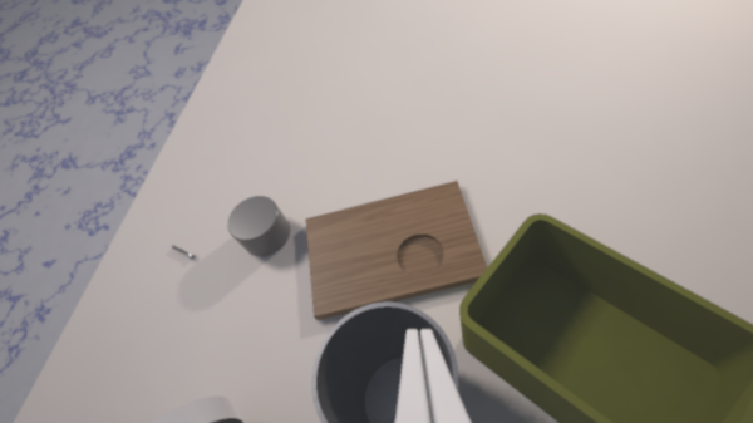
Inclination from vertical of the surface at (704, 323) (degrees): 0
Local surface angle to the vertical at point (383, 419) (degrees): 90
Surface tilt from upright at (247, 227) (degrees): 90
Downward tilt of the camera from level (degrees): 55
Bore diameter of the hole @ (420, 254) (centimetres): 3.3
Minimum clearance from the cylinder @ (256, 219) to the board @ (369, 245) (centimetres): 1.5
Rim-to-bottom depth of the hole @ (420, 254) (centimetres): 0.4
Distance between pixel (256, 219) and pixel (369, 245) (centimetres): 8.5
